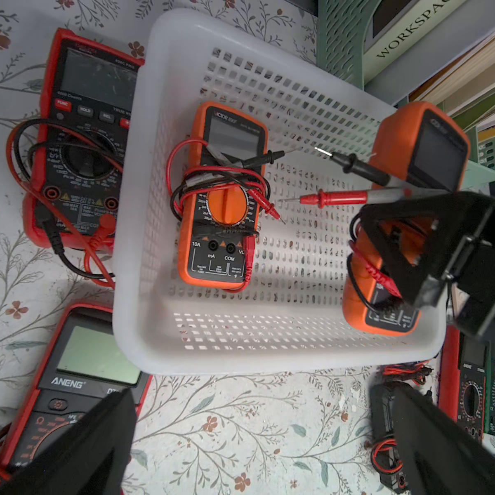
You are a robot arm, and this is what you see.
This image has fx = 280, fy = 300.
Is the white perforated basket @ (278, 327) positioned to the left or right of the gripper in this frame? right
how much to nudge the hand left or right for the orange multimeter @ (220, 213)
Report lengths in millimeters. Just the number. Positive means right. -39
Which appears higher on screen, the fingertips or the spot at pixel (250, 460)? the fingertips
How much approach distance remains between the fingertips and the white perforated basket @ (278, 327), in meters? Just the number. 0.164
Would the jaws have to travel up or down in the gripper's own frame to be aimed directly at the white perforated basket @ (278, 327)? down
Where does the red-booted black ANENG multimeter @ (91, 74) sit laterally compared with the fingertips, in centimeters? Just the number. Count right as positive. -14.4
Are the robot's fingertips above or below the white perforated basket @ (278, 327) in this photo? below
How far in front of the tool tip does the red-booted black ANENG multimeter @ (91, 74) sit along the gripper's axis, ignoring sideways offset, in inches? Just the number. 8.3
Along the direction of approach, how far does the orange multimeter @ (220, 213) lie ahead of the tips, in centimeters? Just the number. 20.1
